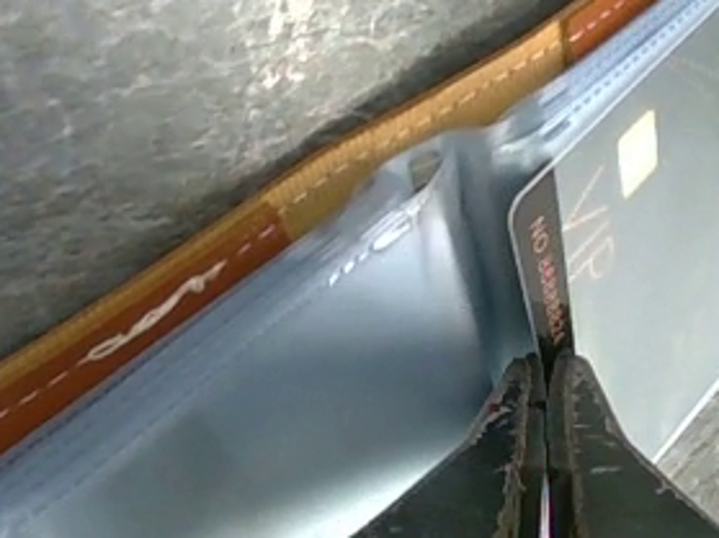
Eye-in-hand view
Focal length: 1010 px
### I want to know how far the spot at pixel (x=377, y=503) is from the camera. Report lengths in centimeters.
14.0 cm from the camera.

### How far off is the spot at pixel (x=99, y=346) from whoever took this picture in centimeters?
Looks like 11.0 cm.

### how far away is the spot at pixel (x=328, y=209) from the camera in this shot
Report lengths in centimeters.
Somewhere near 12.0 cm.

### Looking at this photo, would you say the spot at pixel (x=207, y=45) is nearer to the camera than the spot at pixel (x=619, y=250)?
yes

